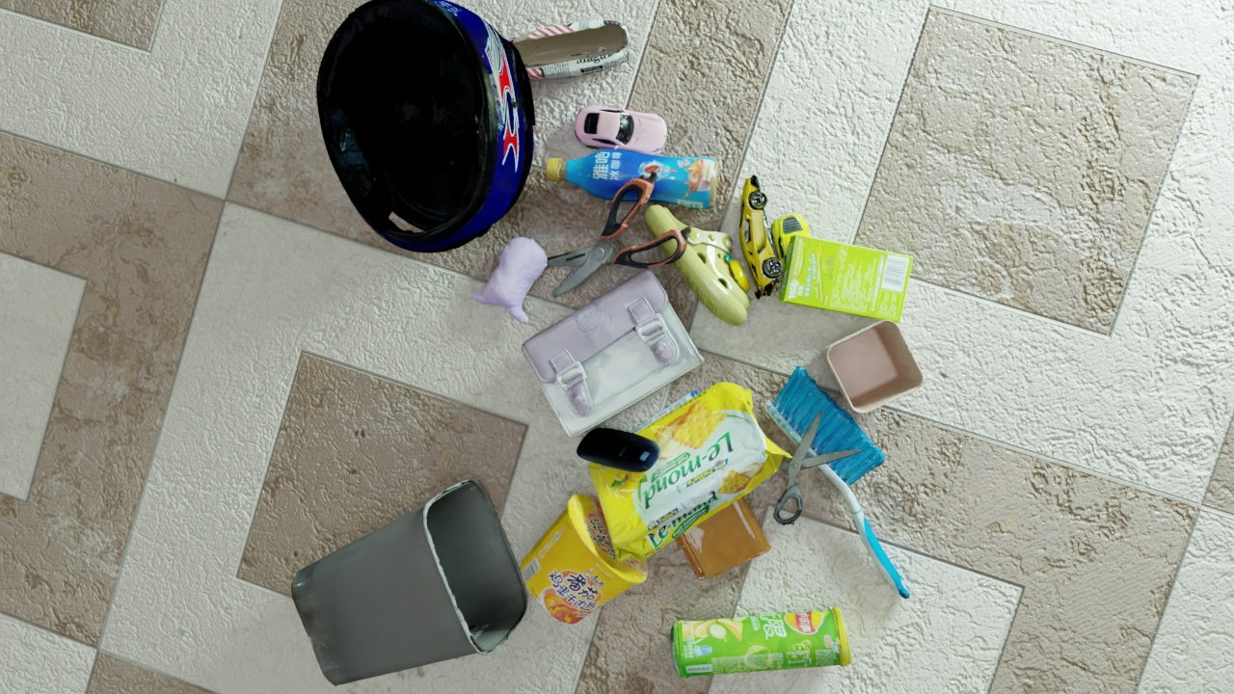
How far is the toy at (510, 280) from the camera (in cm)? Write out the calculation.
Endpoints: (534, 240), (501, 307)
Actual span ≈ 9.8 cm
Span in the image = √((534 - 501)² + (307 - 240)²) = 75 px
Focal length ≈ 880 px
Distance = focal length × actual span / span in the image = 880 × 9.8 / 75 = 115.0 cm
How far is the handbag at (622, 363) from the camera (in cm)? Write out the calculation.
Endpoints: (544, 393), (677, 314)
Actual span ≈ 19.7 cm
Span in the image = √((677 - 544)² + (393 - 314)²) = 155 px
Distance = focal length × actual span / span in the image = 880 × 19.7 / 155 = 111.8 cm
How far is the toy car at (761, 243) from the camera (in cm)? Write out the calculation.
Endpoints: (744, 182), (772, 293)
Actual span ≈ 14.3 cm
Span in the image = √((772 - 744)² + (293 - 182)²) = 114 px
Distance = focal length × actual span / span in the image = 880 × 14.3 / 114 = 110.4 cm
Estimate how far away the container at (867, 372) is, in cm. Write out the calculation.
Endpoints: (837, 386), (909, 349)
Actual span ≈ 9.8 cm
Span in the image = √((909 - 837)² + (386 - 349)²) = 81 px
Distance = focal length × actual span / span in the image = 880 × 9.8 / 81 = 106.5 cm
